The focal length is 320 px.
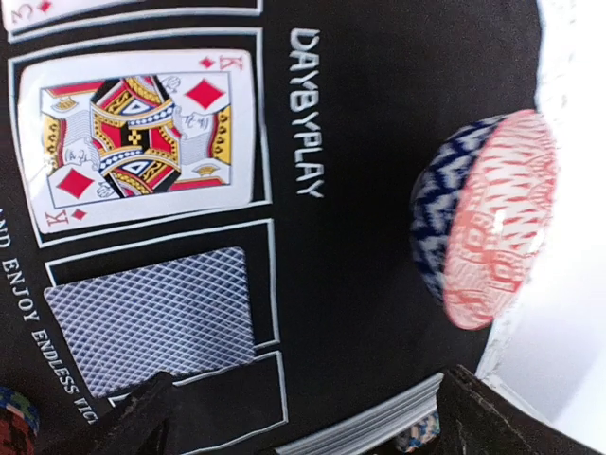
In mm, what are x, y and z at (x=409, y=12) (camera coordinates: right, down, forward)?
(52, -107, 132)

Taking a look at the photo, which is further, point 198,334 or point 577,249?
point 577,249

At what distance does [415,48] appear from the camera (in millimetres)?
141

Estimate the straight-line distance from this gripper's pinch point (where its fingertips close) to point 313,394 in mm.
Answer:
115

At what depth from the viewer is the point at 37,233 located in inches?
3.59

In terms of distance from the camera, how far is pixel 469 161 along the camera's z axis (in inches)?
4.47

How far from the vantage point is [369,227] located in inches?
6.45

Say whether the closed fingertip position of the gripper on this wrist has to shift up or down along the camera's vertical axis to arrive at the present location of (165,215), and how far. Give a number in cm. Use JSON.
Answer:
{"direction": "up", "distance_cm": 5.6}

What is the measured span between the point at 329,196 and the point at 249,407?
13.1cm

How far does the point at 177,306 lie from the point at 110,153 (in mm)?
69

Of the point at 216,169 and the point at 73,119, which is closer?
the point at 73,119

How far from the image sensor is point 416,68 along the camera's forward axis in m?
0.14

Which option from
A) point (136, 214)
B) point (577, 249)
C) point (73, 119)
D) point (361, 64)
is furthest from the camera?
point (577, 249)

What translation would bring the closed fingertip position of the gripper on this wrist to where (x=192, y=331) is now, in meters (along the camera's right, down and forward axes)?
(-0.052, -0.005, 0.042)

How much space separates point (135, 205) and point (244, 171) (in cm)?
4.4

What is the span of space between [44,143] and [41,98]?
16mm

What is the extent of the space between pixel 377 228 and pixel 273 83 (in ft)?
0.30

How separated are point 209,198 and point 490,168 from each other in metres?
0.12

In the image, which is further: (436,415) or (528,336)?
(528,336)

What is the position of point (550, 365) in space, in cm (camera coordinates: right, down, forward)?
(33.7, 19.1, 32.5)

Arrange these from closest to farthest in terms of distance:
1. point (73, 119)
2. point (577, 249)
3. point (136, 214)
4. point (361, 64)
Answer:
point (73, 119) < point (136, 214) < point (361, 64) < point (577, 249)

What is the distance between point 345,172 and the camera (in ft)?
0.48

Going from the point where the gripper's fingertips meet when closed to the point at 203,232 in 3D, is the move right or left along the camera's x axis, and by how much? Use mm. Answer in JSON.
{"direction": "left", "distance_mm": 42}

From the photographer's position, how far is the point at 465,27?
15.1cm

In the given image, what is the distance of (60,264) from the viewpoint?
0.10 m

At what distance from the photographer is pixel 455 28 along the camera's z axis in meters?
0.15

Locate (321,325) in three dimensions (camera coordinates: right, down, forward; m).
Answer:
(0.009, 0.055, 0.172)
